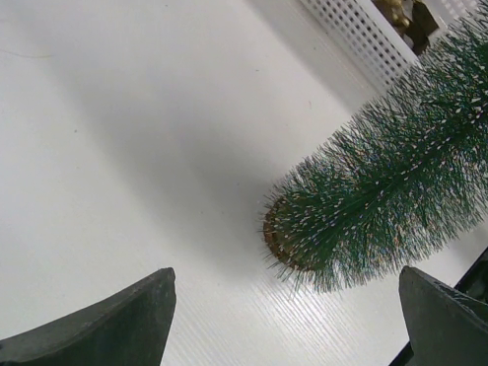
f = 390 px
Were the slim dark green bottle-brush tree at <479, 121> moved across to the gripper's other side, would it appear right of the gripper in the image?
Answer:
no
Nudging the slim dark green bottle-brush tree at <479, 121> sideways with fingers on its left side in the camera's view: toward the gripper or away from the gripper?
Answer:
away from the gripper
